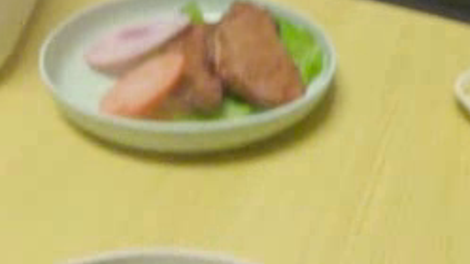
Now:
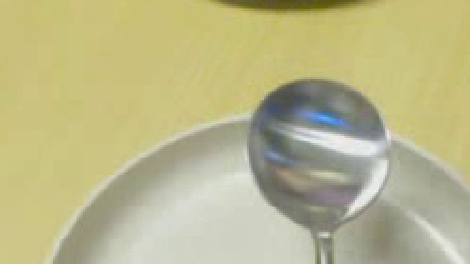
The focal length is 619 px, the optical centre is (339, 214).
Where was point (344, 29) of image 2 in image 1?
[231, 184]
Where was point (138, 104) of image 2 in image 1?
[22, 241]
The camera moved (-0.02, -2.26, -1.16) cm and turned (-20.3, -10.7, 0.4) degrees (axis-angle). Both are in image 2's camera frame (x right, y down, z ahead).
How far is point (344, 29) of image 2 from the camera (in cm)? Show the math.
In image 1: (231, 184)
Lens distortion: too large to triangulate
Depth by eye ~ 35.2 cm
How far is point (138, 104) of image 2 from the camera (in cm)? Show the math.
In image 1: (22, 241)
Lens distortion: too large to triangulate
Depth by eye ~ 32.7 cm
